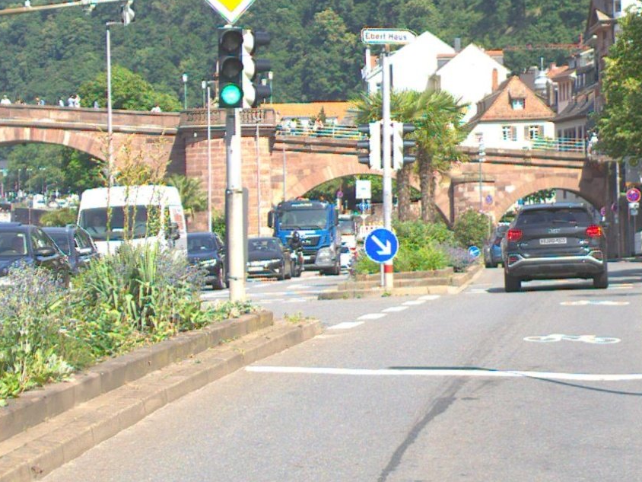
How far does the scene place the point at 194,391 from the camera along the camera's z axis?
18530mm

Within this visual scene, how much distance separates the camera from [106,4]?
48.0m

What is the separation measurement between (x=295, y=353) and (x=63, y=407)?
8380 mm

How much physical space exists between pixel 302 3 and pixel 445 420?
10829 millimetres

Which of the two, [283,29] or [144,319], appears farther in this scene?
[283,29]

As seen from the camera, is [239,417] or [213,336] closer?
[239,417]

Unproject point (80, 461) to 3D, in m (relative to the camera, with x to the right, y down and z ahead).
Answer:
(-1.31, 1.19, 14.17)

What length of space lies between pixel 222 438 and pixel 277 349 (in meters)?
7.32

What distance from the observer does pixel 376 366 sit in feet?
72.8

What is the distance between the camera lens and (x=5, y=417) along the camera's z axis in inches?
553

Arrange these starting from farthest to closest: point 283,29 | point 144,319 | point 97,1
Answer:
point 97,1 → point 283,29 → point 144,319

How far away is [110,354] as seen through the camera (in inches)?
709

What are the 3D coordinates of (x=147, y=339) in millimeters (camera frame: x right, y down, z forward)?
(-1362, 767, 20508)

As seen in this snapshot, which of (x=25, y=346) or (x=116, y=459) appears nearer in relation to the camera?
(x=116, y=459)

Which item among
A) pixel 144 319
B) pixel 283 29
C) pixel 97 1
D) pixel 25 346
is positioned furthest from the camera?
pixel 97 1

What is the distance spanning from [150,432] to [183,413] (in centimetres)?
119

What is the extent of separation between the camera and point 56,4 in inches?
1895

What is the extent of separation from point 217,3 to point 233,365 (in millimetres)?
7709

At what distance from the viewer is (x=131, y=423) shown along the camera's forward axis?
15908mm

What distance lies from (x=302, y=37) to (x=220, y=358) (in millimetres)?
7094

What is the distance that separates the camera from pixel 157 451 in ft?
49.6

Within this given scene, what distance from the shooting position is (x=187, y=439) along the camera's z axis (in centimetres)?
1581

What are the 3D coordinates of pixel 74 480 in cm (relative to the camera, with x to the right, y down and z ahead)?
(-131, 126, 1388)
